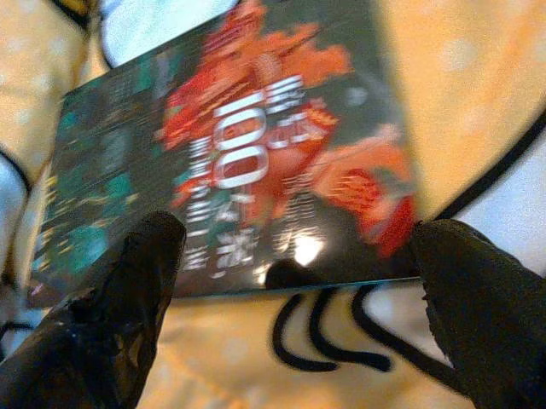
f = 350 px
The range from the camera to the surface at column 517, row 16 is 4.3 in.
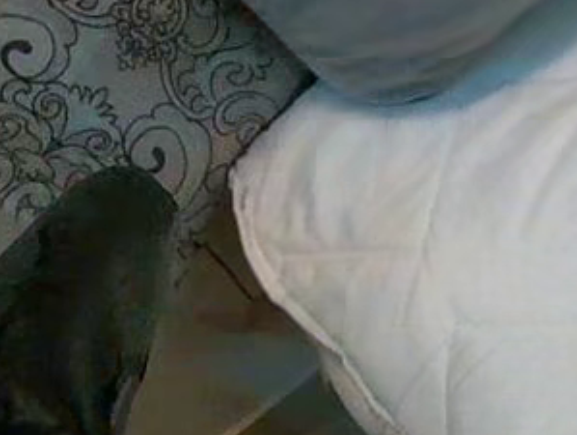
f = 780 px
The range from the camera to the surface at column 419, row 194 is 14.1 in.
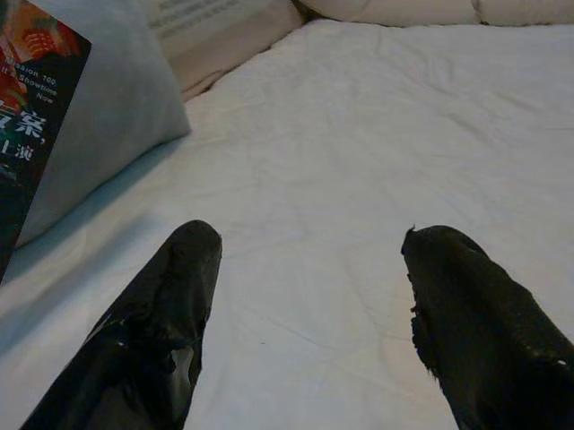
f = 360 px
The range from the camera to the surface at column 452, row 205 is 15.1 in.
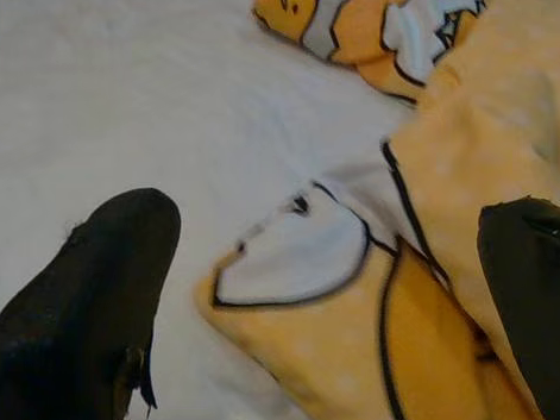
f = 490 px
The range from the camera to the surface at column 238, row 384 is 12.0 in.
